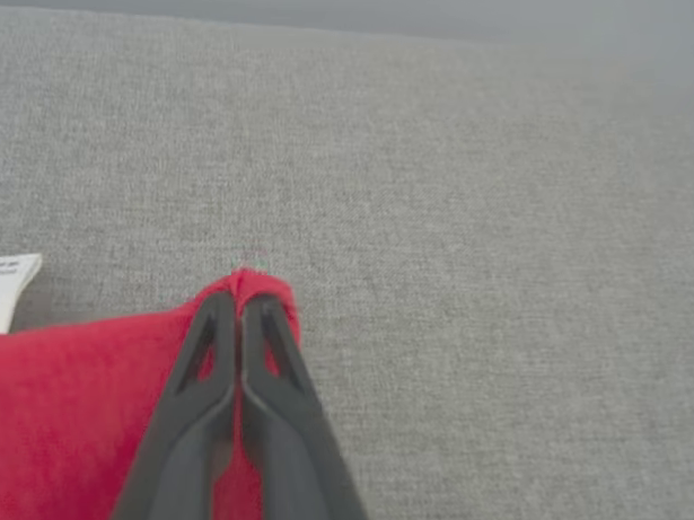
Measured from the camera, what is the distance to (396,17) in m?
0.445

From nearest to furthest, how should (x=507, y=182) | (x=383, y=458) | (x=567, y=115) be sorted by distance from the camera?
(x=383, y=458), (x=507, y=182), (x=567, y=115)

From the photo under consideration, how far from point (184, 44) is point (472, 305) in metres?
0.120

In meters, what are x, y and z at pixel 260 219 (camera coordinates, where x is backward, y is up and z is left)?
(-0.149, 0.011, 0.024)

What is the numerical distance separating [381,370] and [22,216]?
0.328 ft

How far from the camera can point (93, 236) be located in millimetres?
134

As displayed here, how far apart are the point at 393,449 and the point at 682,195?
12.7 centimetres

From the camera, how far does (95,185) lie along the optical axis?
14.1 cm

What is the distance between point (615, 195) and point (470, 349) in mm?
75

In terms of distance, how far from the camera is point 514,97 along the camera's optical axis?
0.646 feet

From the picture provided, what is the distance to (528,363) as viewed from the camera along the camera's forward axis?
152mm

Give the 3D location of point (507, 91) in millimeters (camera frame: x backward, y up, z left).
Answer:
(-198, 56, -52)

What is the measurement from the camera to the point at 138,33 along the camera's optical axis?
0.569 feet

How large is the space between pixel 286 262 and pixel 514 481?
7.4cm

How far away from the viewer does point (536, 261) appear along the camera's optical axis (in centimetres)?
16.7

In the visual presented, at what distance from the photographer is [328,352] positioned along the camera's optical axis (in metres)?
0.138

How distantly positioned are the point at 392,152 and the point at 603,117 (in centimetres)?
7.8

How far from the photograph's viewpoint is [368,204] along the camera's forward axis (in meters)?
0.160

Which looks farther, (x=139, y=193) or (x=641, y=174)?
(x=641, y=174)

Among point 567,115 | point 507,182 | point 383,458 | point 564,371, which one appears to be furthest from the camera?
point 567,115

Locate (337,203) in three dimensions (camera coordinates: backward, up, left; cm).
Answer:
(-15.7, 1.6, 0.3)

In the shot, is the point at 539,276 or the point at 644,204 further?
the point at 644,204

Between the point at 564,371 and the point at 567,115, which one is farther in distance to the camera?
the point at 567,115
